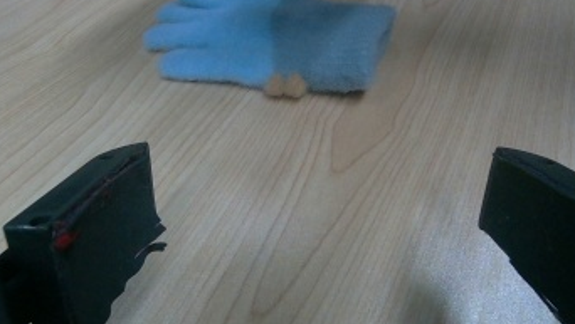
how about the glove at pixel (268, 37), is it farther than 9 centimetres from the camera Yes
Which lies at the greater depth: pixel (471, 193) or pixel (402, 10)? Pixel (402, 10)
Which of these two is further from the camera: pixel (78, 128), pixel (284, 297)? Pixel (78, 128)
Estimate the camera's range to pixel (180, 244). Approximately 12.6 centimetres
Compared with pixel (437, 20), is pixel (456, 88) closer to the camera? Yes
